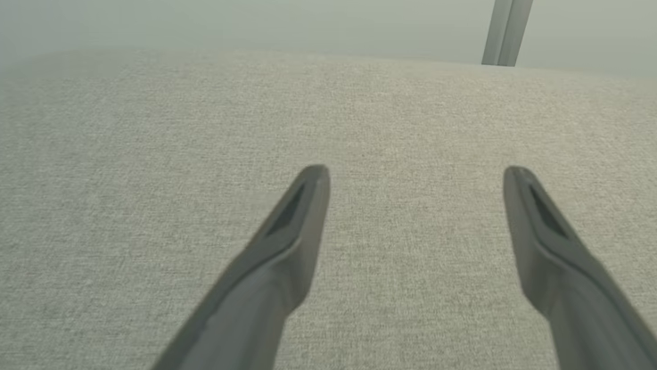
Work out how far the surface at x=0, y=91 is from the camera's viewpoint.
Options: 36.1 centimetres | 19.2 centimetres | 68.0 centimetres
36.1 centimetres
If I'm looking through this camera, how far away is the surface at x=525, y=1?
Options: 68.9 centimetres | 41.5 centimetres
68.9 centimetres
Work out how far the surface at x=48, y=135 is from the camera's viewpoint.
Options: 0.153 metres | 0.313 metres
0.313 metres
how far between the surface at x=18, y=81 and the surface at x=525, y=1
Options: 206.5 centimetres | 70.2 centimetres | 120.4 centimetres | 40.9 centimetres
70.2 centimetres
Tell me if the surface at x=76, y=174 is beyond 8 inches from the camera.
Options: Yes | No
Yes
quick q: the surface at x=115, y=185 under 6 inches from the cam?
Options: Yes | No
No
